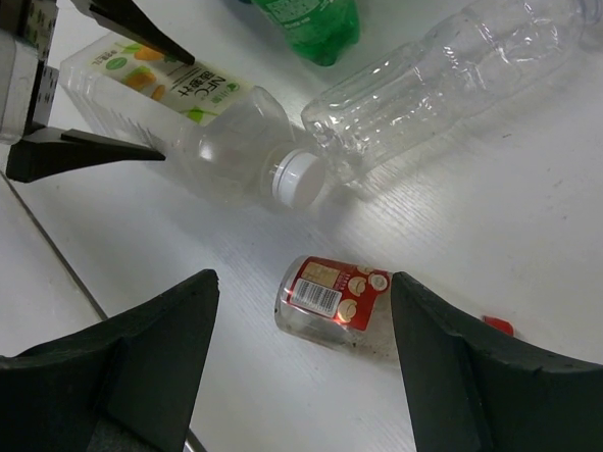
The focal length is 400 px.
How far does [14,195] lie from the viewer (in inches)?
18.79

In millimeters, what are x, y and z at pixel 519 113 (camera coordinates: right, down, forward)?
(151, -78, 269)

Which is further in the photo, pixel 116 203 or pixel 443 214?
pixel 116 203

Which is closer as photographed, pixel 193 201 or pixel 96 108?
pixel 96 108

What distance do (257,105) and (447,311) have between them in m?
0.214

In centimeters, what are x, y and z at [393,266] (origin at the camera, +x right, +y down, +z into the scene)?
(6.7, 3.0, 29.1)

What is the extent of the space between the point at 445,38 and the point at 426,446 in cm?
23.2

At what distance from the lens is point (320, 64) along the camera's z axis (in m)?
0.329

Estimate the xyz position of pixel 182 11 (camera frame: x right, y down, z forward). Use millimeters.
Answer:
(-121, -218, 411)

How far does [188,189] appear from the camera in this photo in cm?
37.8

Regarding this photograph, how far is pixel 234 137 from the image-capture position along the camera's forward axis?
267 mm

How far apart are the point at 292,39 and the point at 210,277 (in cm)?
22.2

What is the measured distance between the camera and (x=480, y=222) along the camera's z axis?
27.1cm

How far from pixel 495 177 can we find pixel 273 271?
182 mm

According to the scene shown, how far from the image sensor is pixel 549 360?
67 millimetres

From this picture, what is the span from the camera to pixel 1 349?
1.482 ft

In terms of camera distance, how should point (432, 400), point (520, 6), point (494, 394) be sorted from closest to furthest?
1. point (494, 394)
2. point (432, 400)
3. point (520, 6)

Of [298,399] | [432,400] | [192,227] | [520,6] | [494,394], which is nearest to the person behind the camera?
[494,394]

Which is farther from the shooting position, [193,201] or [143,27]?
[193,201]

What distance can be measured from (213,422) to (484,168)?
0.293 meters

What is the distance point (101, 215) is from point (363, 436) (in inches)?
12.90

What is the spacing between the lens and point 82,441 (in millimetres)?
68

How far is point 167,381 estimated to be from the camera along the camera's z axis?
10.2 centimetres
